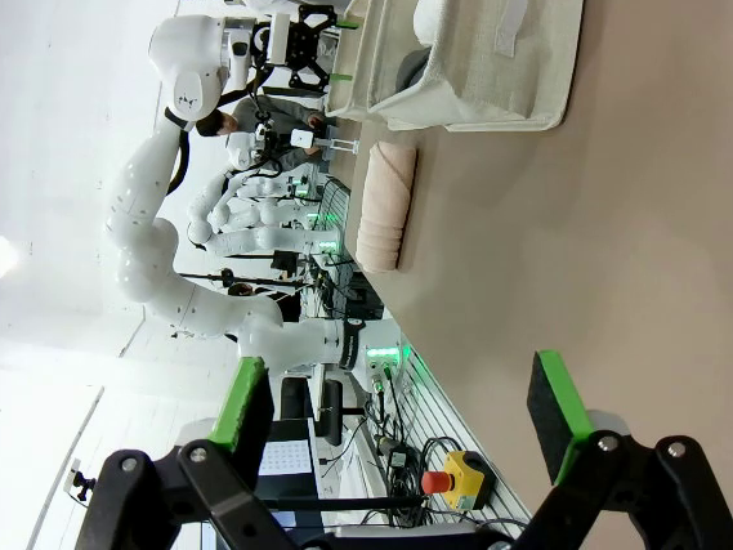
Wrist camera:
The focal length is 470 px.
1. length the pale pink towel seen at <384, 208> please
21.1 centimetres.
2. Hey, how wide's the pale pink towel seen at <384, 208>?
7.5 centimetres.
3. what depth is the pale pink towel seen at <384, 208> at
73.9 centimetres.
